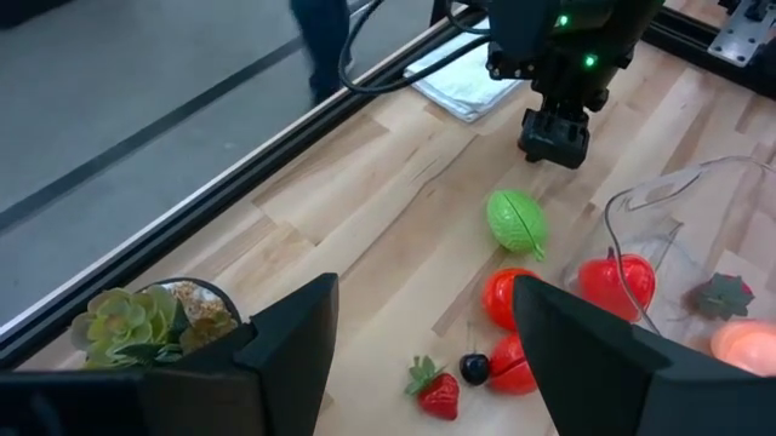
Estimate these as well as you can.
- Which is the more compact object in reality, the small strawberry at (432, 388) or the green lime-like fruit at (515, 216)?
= small strawberry
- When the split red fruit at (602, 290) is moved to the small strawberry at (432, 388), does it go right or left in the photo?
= left
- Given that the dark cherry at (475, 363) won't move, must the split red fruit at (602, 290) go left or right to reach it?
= left
